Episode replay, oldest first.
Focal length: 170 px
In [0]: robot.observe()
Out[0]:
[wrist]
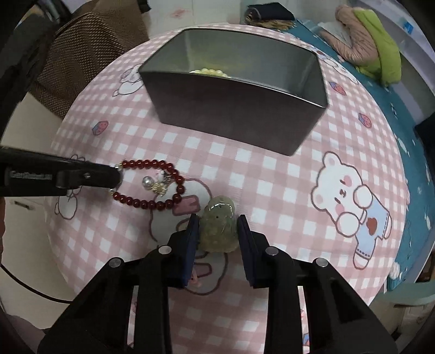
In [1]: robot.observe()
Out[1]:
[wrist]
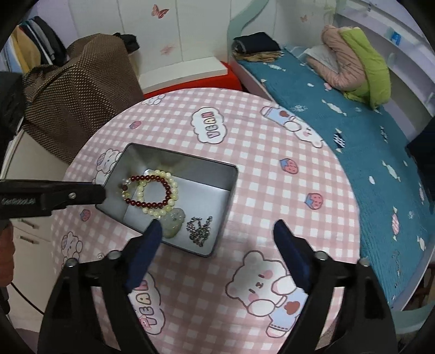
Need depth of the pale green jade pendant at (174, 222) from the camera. 0.203 metres
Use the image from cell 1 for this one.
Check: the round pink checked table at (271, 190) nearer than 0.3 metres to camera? Yes
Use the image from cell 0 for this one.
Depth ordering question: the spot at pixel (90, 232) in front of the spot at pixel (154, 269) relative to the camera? No
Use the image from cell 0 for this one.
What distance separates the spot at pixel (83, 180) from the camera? 0.094 metres
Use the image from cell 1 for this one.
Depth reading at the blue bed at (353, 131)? 0.658 metres
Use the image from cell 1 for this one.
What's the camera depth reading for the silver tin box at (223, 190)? 0.227 metres
